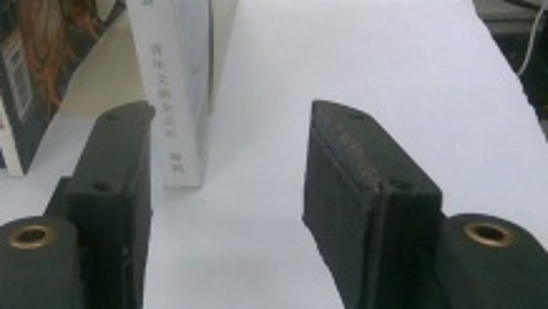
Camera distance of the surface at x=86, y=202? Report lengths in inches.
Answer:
about 2.8 in
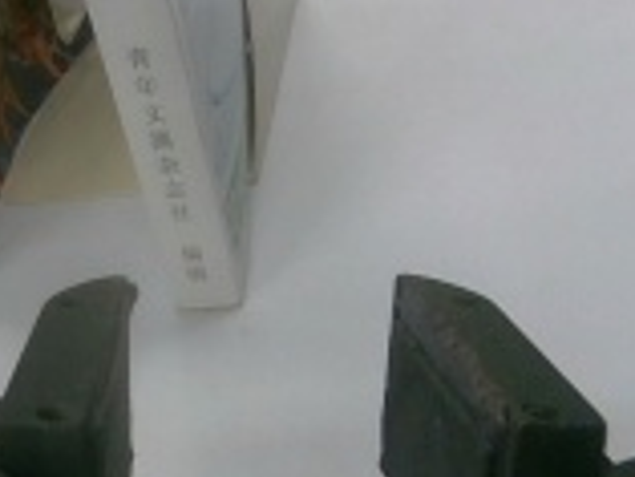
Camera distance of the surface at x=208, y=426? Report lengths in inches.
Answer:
about 7.5 in
